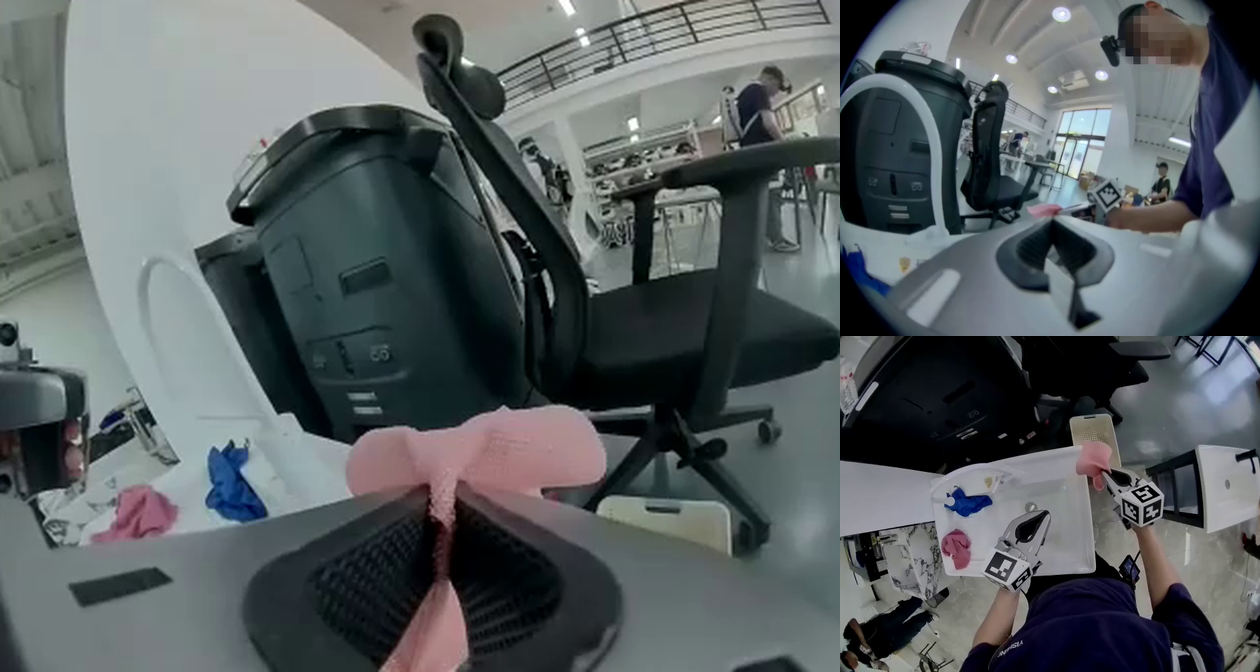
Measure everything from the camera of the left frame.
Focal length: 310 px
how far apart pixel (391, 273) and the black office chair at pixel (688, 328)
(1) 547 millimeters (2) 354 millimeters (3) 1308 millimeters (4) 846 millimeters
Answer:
1
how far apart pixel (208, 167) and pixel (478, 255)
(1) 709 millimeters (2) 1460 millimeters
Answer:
2
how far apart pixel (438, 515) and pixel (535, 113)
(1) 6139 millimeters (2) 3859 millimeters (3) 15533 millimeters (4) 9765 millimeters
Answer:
1
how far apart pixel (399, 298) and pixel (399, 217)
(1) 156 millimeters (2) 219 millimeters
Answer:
1
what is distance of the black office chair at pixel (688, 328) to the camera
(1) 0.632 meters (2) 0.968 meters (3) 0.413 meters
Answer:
3
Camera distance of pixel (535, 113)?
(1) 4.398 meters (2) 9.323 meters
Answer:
1
